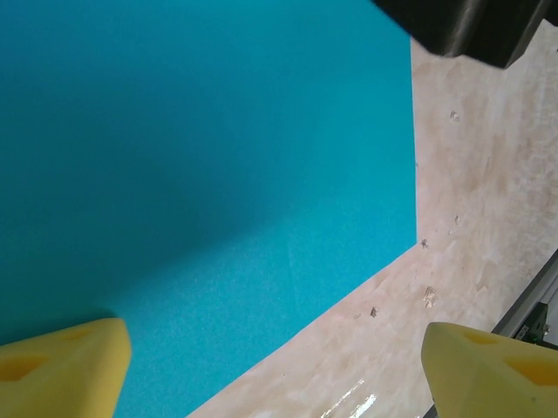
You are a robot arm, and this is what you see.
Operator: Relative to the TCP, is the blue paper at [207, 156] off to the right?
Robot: no
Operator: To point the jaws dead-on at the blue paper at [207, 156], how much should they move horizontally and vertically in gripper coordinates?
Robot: It's 2.0 centimetres left and 4.2 centimetres up.
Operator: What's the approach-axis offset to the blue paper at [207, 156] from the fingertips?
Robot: That'd be 3.0 centimetres.
